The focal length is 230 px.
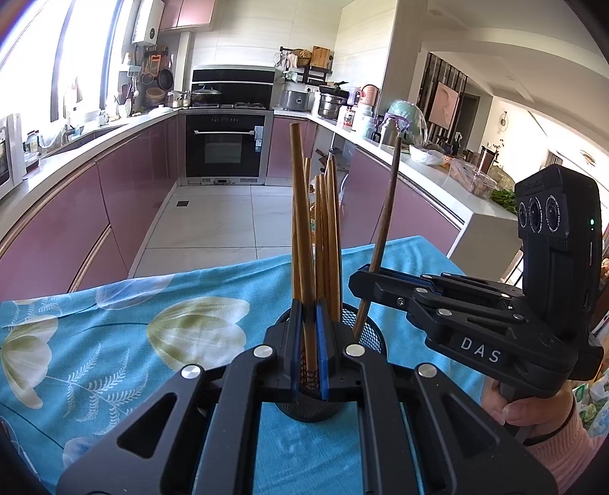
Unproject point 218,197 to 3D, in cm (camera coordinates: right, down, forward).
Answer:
(-82.2, -45.1, 203.8)

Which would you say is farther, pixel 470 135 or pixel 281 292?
pixel 470 135

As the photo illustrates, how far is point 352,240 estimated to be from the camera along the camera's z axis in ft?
4.401

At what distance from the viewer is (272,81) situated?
206.5 cm

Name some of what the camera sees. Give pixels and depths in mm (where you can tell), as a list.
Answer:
- oven (225, 144): 2008 mm
- black mesh cup (367, 335)
- pink sleeve (569, 454)
- light brown chopstick (300, 213)
- blue flowered cloth (113, 342)
- darker chopstick (388, 198)

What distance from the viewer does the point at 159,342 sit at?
216 millimetres

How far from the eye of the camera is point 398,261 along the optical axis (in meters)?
0.425

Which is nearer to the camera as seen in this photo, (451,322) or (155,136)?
(451,322)

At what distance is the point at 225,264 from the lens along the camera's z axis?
138.4cm

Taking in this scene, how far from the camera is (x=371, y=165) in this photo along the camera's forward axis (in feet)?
3.572

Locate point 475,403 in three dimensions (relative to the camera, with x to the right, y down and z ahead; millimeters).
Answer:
(52, 48, 46)

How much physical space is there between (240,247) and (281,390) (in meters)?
1.537

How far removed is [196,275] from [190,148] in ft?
6.964

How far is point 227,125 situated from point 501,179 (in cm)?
267.3

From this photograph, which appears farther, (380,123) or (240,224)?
(240,224)

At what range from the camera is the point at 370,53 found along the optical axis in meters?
1.405

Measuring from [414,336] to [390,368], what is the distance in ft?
0.857

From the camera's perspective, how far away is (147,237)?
135.3cm
